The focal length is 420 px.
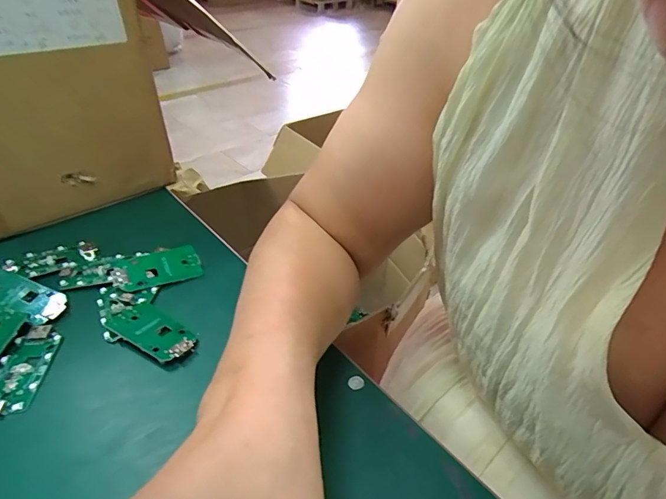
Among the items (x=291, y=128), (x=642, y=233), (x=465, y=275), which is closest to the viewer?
(x=642, y=233)

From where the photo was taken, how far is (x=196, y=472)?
122mm

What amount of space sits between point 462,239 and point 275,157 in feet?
4.502

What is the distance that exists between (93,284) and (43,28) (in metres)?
0.191

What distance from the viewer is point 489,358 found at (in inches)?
8.07

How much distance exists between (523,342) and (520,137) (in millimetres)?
89

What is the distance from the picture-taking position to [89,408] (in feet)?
0.845

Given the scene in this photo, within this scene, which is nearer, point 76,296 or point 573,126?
point 573,126

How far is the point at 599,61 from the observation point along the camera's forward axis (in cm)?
13.7

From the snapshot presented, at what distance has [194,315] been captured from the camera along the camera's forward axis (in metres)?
0.315

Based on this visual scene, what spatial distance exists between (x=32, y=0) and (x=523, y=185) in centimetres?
34.9

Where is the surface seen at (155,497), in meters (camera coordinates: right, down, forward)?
(-0.048, 0.067, 0.116)

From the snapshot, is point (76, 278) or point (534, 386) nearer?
point (534, 386)

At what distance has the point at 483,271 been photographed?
0.651 ft

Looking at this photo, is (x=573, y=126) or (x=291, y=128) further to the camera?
(x=291, y=128)

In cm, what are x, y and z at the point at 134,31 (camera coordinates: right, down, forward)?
(-17.1, -18.9, 37.3)

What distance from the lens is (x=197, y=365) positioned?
282mm

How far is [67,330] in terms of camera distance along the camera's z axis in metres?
0.303

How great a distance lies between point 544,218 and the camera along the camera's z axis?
162 mm

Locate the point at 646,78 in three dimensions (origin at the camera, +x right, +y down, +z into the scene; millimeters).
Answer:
(99, -54, 126)

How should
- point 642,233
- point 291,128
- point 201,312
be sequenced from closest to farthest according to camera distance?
point 642,233, point 201,312, point 291,128

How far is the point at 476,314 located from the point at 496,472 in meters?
0.100

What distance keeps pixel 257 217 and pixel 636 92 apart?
775 millimetres
